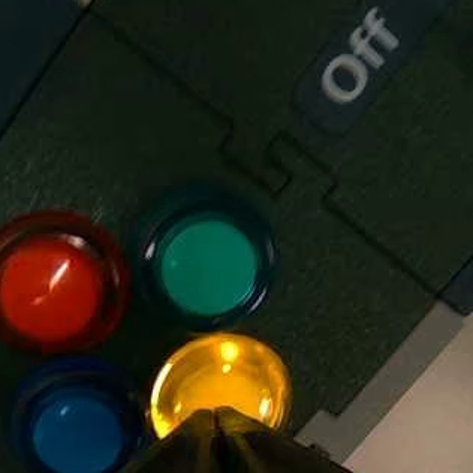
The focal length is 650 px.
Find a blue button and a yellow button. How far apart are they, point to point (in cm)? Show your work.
Blue button: pixel (75, 430), depth ≈ 14.3 cm
Yellow button: pixel (219, 385), depth ≈ 14.8 cm
Difference across the image ≈ 3.3 cm
Depth difference = 14.8 − 14.3 = 0.5 cm
Total distance = √(difference across the image² + depth difference²) = √(3.3² + 0.5²) = 3.3 cm
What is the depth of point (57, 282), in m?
0.137
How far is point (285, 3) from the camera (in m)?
0.133
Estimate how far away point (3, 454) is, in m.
0.158
